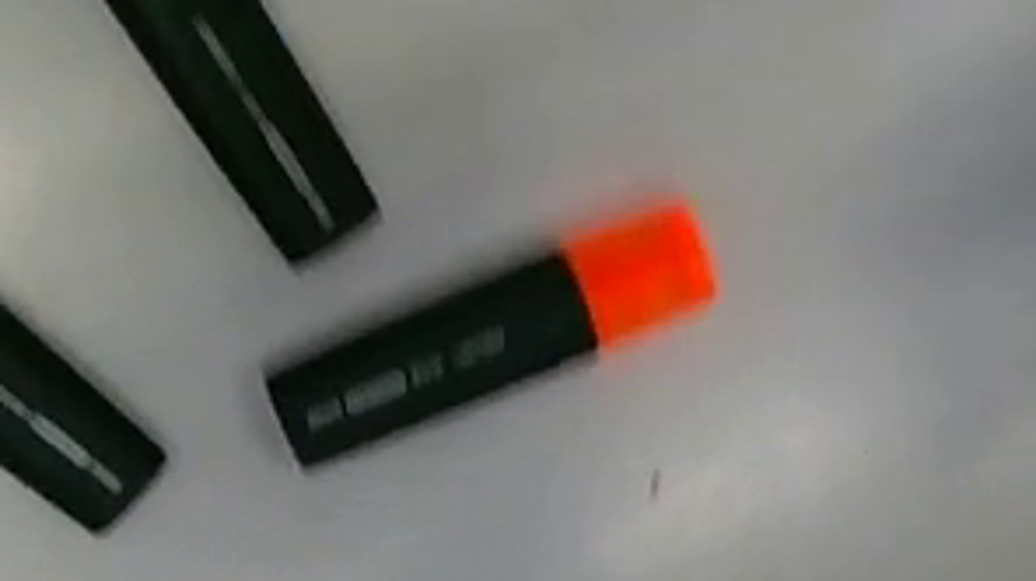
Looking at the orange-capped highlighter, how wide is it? Approx. 24mm.
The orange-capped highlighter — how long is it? Approx. 105mm.
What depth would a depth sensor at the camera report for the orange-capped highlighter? Approx. 311mm.
